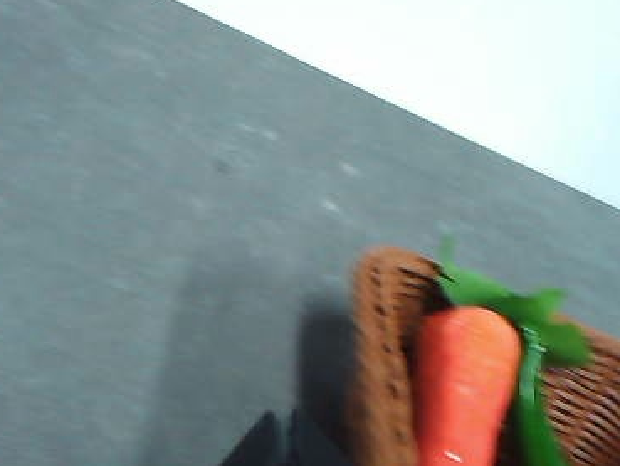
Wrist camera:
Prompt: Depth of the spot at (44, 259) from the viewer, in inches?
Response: 13.0 inches

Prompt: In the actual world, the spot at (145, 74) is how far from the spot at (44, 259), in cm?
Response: 24.3 centimetres

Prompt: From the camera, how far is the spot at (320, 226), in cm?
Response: 47.6 centimetres

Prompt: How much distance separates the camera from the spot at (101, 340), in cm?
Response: 30.7 centimetres

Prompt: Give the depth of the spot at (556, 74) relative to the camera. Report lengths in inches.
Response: 29.1 inches

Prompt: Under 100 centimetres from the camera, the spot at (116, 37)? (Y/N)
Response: Y

